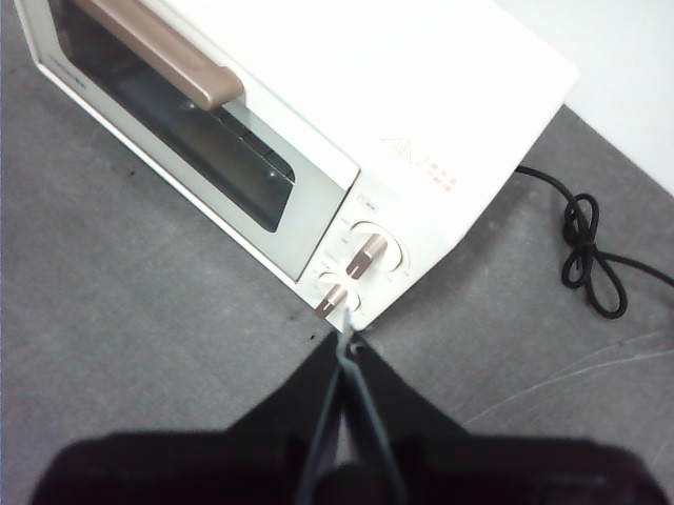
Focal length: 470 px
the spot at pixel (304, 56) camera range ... 263 millimeters.
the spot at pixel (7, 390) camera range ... 322 millimeters.
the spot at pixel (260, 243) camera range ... 383 millimeters.
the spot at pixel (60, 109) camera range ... 428 millimeters.
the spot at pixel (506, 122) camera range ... 295 millimeters.
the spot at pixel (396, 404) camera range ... 89 millimeters.
